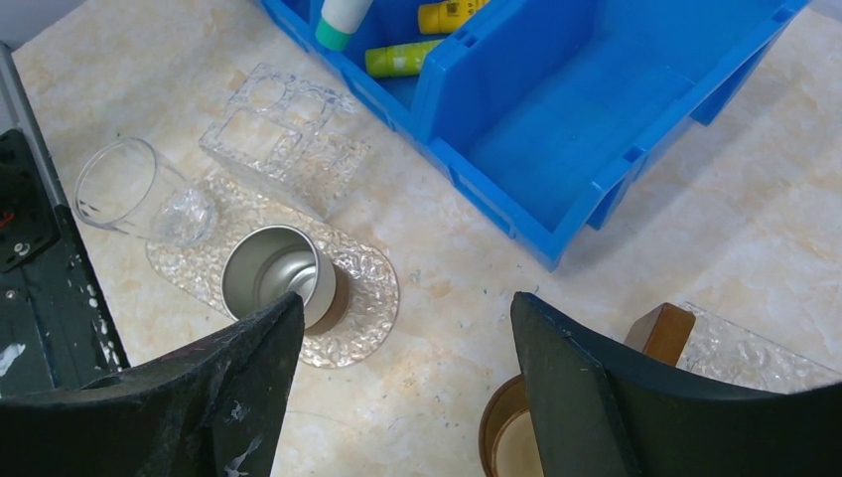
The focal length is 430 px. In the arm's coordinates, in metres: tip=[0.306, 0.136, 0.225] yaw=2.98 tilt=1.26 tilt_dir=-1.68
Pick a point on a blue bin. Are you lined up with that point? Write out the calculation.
Blue bin: at (553, 96)
Going straight down, the gripper lands at: (461, 366)
Gap right in the image ≈ 0.098 m
Gap up in the image ≈ 0.242 m
Image right, in the arm's axes = (cos(yaw), sin(yaw)) = (cos(2.98), sin(2.98)) = (-0.987, 0.161)
Image up, in the arm's axes = (-sin(yaw), cos(yaw)) = (-0.161, -0.987)
Move = gap right · image right + gap up · image up = 0.098 · (-0.987, 0.161) + 0.242 · (-0.161, -0.987) = (-0.136, -0.223) m
Target = tip + move = (0.306, 0.136) + (-0.136, -0.223) = (0.170, -0.087) m
Length of the move = √((-0.136)² + (-0.223)²) = 0.261 m
Lined up (within 0.02 m)? 0.261 ≥ 0.02, so no
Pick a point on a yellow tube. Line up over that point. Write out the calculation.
Yellow tube: at (446, 20)
Going straight down, the gripper lands at: (461, 366)
Gap right in the image ≈ 0.002 m
Gap up in the image ≈ 0.332 m
Image right, in the arm's axes = (cos(yaw), sin(yaw)) = (cos(2.98), sin(2.98)) = (-0.987, 0.161)
Image up, in the arm's axes = (-sin(yaw), cos(yaw)) = (-0.161, -0.987)
Move = gap right · image right + gap up · image up = 0.002 · (-0.987, 0.161) + 0.332 · (-0.161, -0.987) = (-0.055, -0.327) m
Target = tip + move = (0.306, 0.136) + (-0.055, -0.327) = (0.251, -0.191) m
Length of the move = √((-0.055)² + (-0.327)²) = 0.332 m
Lined up already (within 0.02 m)? 0.332 ≥ 0.02, so no
